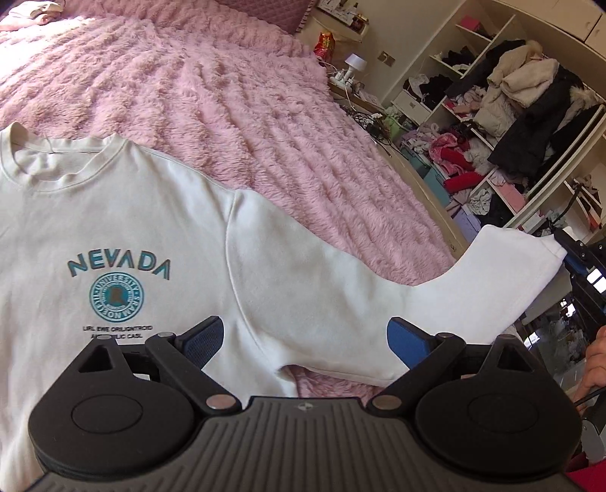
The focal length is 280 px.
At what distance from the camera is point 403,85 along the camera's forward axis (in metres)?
2.239

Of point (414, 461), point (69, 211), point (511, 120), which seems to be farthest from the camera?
point (511, 120)

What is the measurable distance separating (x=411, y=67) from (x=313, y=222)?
8.428 ft

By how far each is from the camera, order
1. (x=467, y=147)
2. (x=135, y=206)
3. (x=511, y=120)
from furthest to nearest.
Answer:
(x=467, y=147) > (x=511, y=120) > (x=135, y=206)

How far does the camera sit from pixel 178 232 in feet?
0.861

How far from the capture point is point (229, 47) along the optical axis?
964mm

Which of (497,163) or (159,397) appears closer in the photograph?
(159,397)

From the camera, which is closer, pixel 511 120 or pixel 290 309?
pixel 290 309

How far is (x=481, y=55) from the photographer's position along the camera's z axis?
154.7 centimetres

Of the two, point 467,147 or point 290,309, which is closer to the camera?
point 290,309

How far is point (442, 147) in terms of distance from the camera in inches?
75.04

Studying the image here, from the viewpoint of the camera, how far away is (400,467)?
39 mm

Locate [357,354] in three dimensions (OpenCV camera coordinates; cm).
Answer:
(5.6, 10.7, 28.0)

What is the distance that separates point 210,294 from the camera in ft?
0.790

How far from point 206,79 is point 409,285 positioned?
62.0cm

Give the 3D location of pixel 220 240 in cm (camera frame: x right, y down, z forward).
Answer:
(-8.6, -1.2, 28.2)

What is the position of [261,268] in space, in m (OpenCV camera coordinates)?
(-0.044, 0.017, 0.286)

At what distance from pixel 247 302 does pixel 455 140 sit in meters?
2.249

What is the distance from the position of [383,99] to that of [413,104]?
0.310 meters

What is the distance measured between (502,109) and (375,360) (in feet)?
7.041

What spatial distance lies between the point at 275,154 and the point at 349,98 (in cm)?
106.7

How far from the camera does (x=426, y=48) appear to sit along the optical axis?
1.907m

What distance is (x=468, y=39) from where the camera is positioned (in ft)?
5.785
